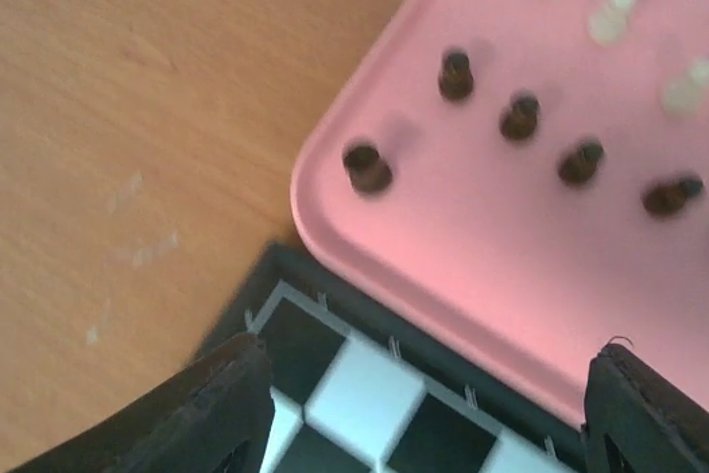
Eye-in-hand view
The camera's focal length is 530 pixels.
the pink tray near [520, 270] sideways distance from gripper (cm; count right as positive) = +3.4
the dark brown pawn near [370, 175] z-depth (cm) = 19.2
the dark brown pawn near [370, 175] side relative to gripper (left/right) = left
